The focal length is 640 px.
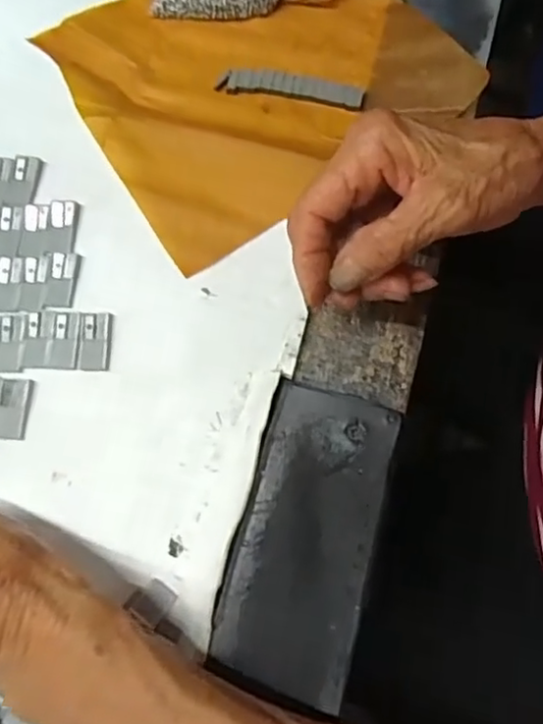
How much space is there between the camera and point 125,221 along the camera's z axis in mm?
326

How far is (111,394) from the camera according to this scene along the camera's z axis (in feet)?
1.032

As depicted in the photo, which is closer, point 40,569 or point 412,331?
point 40,569

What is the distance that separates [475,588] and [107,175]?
33.3 centimetres

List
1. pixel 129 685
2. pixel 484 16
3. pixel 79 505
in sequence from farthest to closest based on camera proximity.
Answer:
1. pixel 484 16
2. pixel 79 505
3. pixel 129 685

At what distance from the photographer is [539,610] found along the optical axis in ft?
1.321

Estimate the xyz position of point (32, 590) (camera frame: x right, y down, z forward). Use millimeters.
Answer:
(-82, 77, 241)

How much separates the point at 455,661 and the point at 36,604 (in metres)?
0.263

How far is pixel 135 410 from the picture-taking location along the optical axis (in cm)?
31.3

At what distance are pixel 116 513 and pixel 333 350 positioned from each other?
0.123 meters

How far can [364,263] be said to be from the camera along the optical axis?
25.4 centimetres

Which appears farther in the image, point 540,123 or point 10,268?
point 10,268

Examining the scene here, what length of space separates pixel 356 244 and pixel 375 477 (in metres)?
0.104

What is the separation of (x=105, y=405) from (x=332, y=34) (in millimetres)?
239

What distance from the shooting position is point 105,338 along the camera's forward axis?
319mm

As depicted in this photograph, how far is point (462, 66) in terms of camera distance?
31.8 centimetres

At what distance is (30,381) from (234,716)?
0.574 ft

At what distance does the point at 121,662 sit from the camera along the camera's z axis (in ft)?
0.765

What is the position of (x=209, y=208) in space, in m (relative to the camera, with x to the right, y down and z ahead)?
(-0.030, -0.079, 0.320)

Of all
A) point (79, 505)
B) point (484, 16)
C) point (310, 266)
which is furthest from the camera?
point (484, 16)

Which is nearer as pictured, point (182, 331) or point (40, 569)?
point (40, 569)

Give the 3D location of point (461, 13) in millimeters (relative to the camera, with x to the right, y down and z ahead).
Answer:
(110, -203, 342)

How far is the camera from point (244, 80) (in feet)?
1.132
